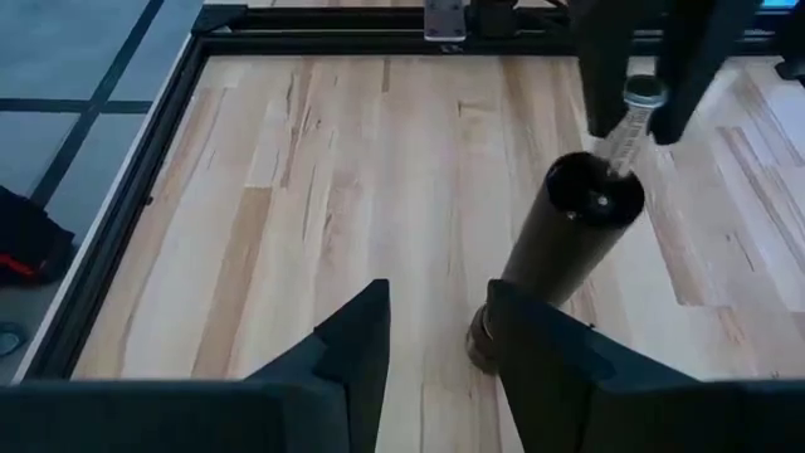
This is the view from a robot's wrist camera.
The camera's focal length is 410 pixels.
Input: Suppose the silver battery located at (625, 123) and a cup placed at the exact middle of the image trade positions. Which way does the silver battery located at (625, 123) travel, left or right?
Output: left
Input: In the camera image, with column numbers increasing rightward, does the silver battery located at (625, 123) have a larger or smaller column number than the gripper?
Output: larger
Input: If the photo were rotated 90 degrees clockwise, which would be further right: the black flashlight tube located at (569, 239) or the silver battery located at (625, 123)?
Output: the silver battery
